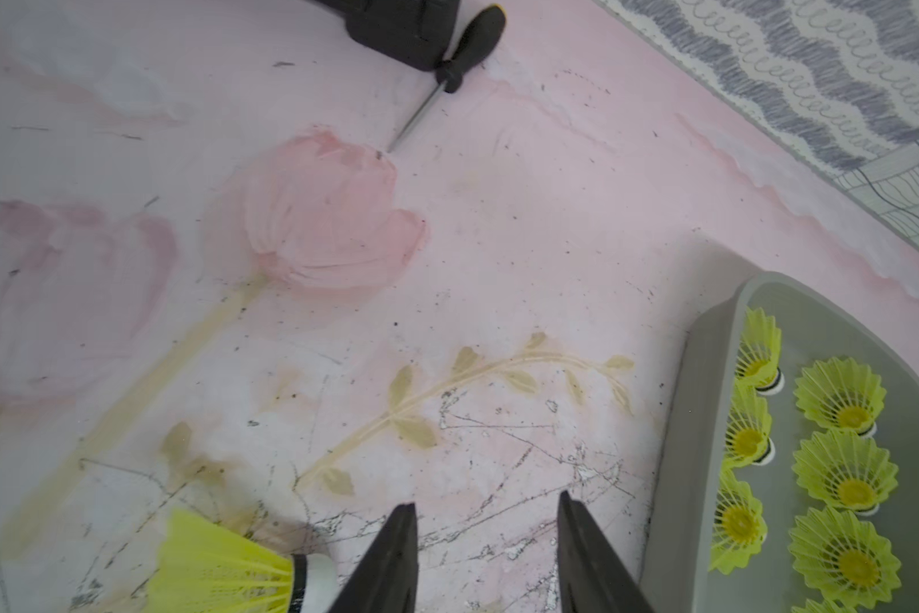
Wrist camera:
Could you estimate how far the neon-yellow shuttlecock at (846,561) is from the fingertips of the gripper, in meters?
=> 0.377 m
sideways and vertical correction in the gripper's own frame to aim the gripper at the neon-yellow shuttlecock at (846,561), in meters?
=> 0.282 m right and 0.216 m down
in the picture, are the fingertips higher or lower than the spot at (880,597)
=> higher
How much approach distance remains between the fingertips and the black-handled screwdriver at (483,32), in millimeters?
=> 302 mm
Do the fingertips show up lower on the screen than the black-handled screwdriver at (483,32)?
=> yes
